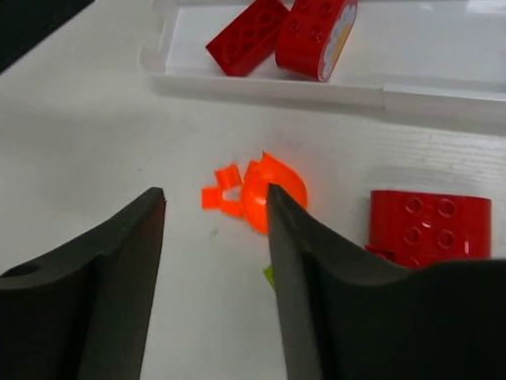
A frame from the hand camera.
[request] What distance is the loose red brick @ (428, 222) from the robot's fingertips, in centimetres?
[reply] The distance separating the loose red brick @ (428, 222) from the fingertips is 12.6 centimetres.
